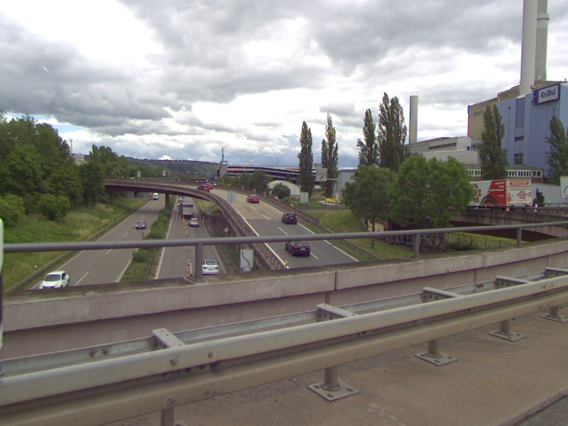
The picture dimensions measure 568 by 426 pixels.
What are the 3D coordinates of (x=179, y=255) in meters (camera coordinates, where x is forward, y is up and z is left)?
(55.92, -5.09, 13.07)

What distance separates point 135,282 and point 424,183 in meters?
27.6

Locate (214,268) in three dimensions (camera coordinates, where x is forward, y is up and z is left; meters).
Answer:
(46.49, -5.39, 7.13)

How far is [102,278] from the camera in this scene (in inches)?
1661

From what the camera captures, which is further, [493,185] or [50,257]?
[50,257]

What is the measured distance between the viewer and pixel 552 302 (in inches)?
240

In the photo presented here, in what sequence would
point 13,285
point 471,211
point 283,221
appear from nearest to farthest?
point 13,285 < point 471,211 < point 283,221

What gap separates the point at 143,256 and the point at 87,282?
322 inches

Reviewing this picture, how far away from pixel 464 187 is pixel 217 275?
79.7 feet

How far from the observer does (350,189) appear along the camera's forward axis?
50.7 metres

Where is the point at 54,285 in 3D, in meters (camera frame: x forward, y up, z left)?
(38.85, -6.07, 20.15)

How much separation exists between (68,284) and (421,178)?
32.8 m

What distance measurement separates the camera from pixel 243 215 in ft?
220

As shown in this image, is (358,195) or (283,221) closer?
(358,195)

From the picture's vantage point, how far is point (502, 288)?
170 inches

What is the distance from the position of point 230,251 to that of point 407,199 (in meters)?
23.8

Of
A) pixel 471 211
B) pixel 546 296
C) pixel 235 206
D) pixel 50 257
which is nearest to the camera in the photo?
pixel 546 296

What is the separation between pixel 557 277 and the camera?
512 centimetres

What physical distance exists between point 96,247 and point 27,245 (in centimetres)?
872

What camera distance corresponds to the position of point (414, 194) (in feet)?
142

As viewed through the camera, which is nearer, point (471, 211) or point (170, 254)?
point (471, 211)

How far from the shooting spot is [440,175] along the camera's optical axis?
40.1m

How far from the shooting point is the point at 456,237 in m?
66.6
